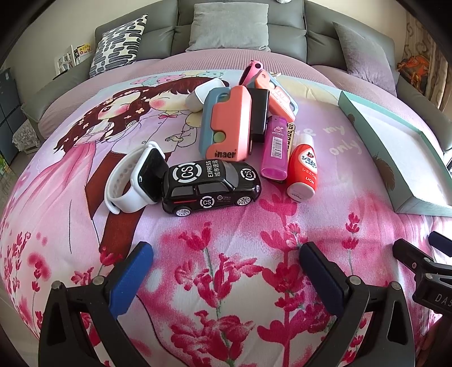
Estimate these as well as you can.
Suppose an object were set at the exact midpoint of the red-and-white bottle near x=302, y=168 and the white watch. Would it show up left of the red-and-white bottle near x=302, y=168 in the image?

yes

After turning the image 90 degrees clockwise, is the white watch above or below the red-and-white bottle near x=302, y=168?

above

